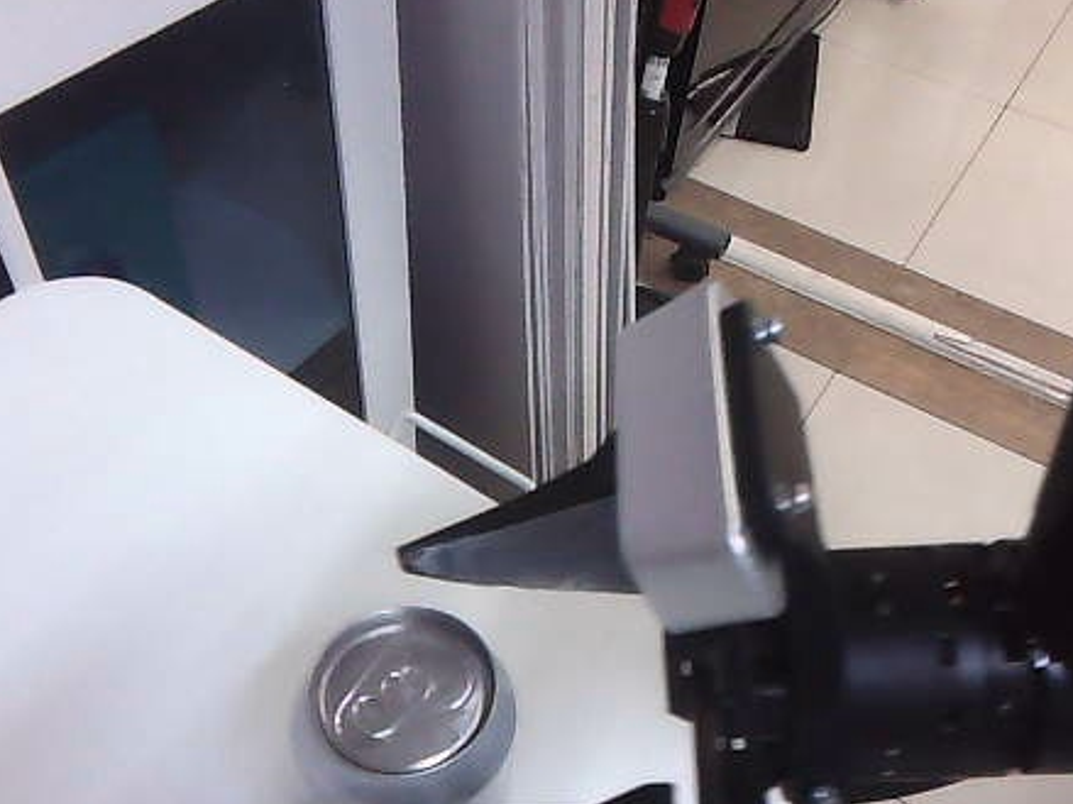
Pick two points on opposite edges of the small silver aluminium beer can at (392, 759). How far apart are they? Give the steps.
True span: about 5.2 cm
Opposite edges: (302, 711), (465, 798)
Apparent span = sqrt((465 - 302)^2 + (798 - 711)^2) = 185 px
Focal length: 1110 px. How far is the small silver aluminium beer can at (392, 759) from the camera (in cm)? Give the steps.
Distance from the camera = focal length * true span / apparent span = 1110 * 5.2 / 185 = 31.2 cm
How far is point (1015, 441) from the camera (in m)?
1.618
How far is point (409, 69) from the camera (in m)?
0.869
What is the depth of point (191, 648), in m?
0.448
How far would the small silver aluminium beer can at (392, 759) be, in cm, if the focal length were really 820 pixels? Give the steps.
Distance from the camera = focal length * true span / apparent span = 820 * 5.2 / 185 = 23.0 cm
